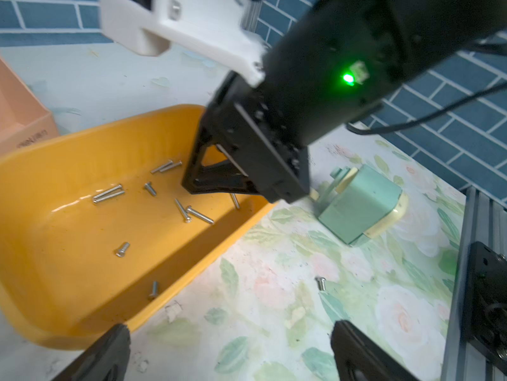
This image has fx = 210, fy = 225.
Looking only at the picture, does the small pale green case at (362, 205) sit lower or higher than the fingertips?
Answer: Higher
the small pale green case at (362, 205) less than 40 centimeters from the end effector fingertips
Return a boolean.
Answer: True
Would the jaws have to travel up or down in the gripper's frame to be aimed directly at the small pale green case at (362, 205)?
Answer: Down
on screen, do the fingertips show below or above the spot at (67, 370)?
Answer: Above
